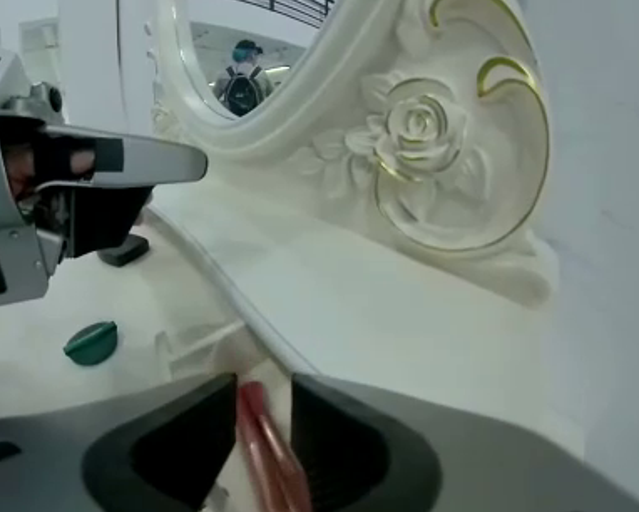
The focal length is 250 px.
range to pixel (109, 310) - 8.8in.
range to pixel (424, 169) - 6.3in.
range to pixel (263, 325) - 5.1in.
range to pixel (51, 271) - 3.8in.
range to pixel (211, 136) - 12.1in.
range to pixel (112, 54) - 25.4in.
